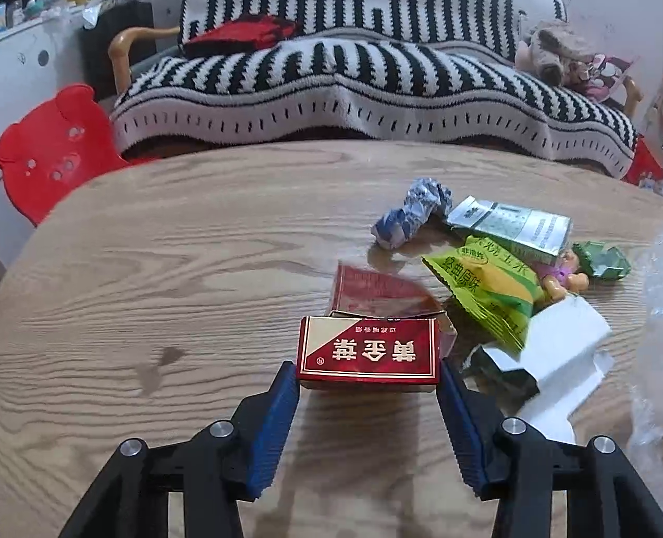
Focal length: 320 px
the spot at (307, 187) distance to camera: 304 mm
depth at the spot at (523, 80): 657 mm
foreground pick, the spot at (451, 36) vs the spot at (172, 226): the spot at (172, 226)
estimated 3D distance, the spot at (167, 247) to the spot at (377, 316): 200 mm
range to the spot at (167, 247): 252 mm
